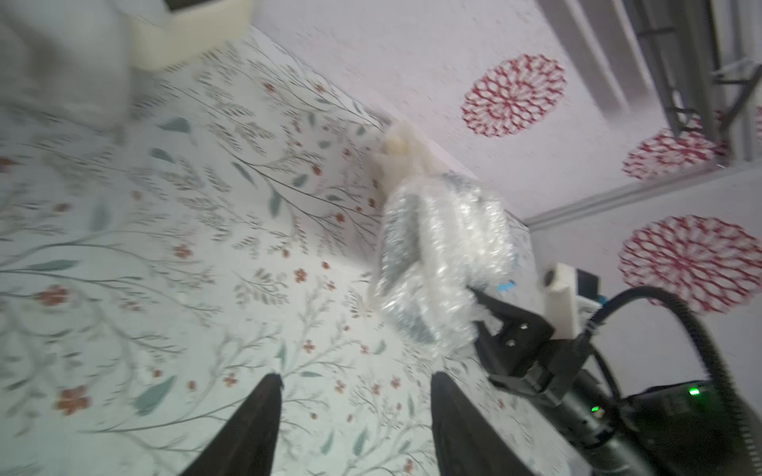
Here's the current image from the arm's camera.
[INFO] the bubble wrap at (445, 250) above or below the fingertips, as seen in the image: above
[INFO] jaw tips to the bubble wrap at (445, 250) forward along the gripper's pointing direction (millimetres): 129
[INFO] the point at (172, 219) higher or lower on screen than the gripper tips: higher
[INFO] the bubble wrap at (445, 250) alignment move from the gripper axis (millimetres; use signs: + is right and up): [63, -22]
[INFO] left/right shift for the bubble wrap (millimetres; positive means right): 63
